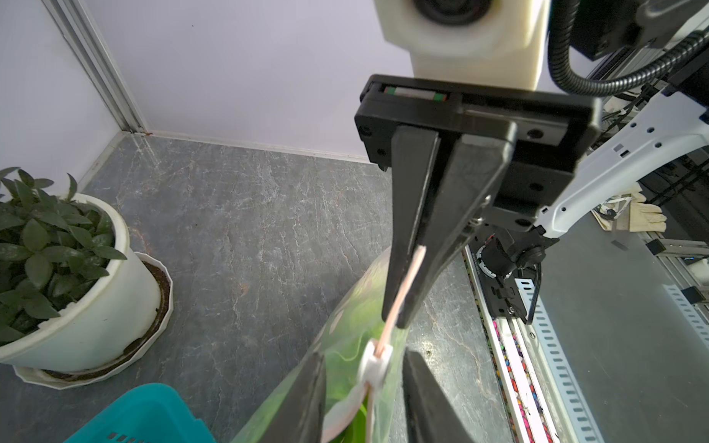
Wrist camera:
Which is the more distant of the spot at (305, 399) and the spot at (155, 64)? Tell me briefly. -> The spot at (155, 64), I'd say.
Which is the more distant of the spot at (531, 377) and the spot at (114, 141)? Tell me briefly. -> The spot at (114, 141), I'd say.
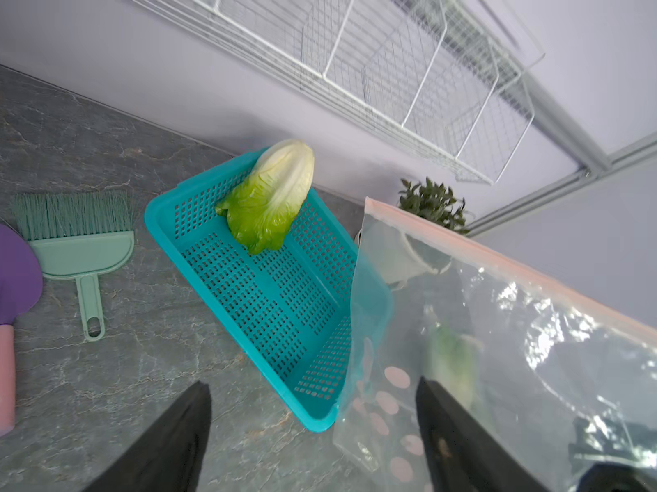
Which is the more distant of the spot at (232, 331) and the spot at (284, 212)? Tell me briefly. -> The spot at (284, 212), I'd say.
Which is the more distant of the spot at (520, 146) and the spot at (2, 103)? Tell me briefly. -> The spot at (520, 146), I'd say.
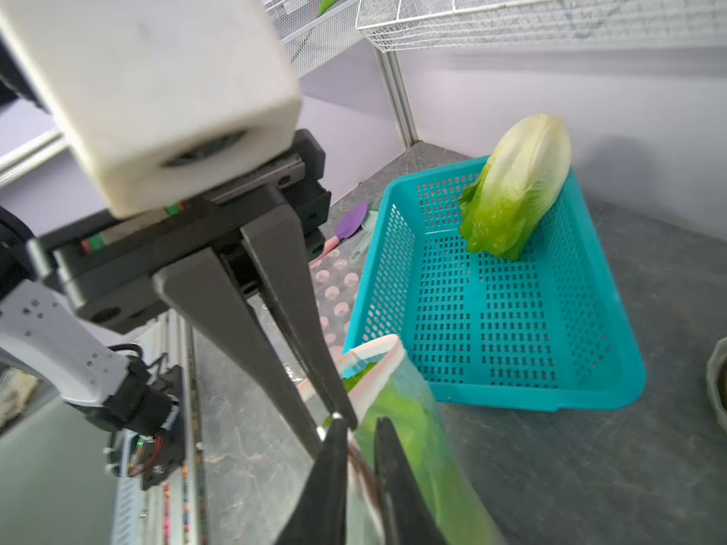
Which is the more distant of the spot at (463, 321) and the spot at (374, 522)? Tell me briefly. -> The spot at (463, 321), I'd say.
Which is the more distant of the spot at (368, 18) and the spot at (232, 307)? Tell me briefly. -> The spot at (368, 18), I'd say.
